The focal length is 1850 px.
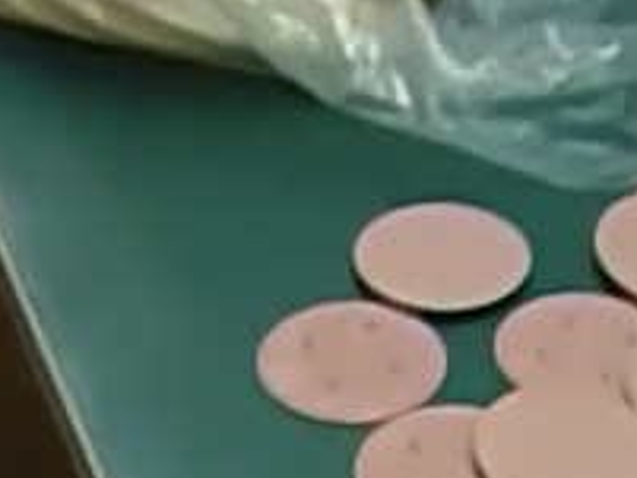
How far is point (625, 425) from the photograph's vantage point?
1.338 feet

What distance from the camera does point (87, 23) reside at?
52.5 centimetres

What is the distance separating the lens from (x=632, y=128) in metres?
0.487

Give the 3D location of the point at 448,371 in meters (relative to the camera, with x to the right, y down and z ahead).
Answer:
(0.030, 0.031, 0.425)

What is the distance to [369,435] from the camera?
0.411m

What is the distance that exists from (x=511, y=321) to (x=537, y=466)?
0.159 feet

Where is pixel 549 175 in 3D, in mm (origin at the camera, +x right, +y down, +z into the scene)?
(61, -17, 483)

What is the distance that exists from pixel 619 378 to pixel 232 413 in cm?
9.1

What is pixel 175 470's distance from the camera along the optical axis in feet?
1.412

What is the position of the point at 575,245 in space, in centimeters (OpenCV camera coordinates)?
(6.5, 0.2, 46.4)

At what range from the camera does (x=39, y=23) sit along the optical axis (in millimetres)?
533

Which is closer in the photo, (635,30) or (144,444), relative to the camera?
(144,444)

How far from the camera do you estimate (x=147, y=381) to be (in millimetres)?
454

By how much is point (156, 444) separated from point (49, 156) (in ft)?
0.357

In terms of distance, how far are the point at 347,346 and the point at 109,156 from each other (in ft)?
0.358

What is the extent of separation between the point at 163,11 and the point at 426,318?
12.5 cm

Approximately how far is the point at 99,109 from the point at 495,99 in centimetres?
11.3

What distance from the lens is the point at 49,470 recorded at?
2.790 ft

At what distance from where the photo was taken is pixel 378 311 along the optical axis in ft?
1.453
